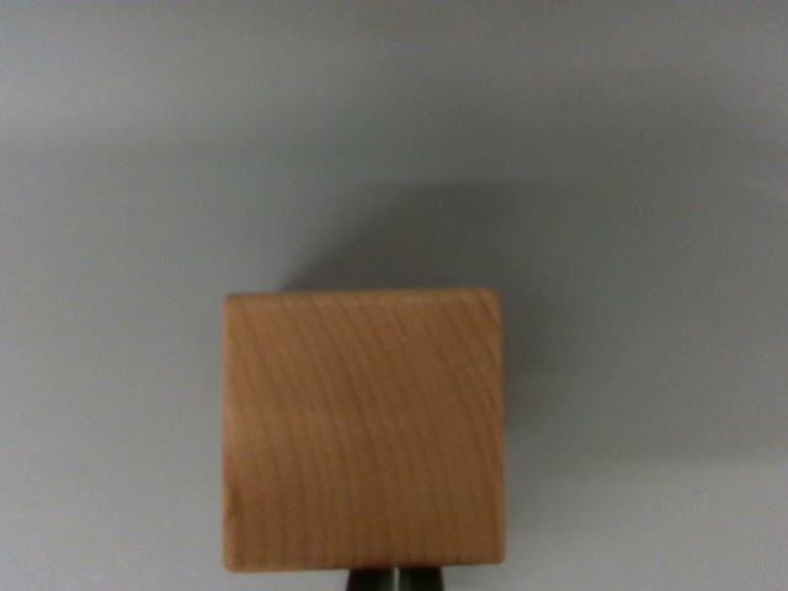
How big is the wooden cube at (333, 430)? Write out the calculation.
Actual size ≈ 4.4 cm
Endpoints: (224, 433), (503, 427)
Apparent size = sqrt((503 - 224)^2 + (433 - 427)^2) = 279 px
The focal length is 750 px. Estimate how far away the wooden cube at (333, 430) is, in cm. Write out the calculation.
Depth = focal length * actual size / apparent size = 750 * 4.4 / 279 = 11.8 cm
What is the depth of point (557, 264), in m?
0.161
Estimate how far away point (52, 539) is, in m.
0.160
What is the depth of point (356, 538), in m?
0.118
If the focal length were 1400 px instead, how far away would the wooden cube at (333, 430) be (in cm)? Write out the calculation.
Depth = focal length * actual size / apparent size = 1400 * 4.4 / 279 = 22.1 cm
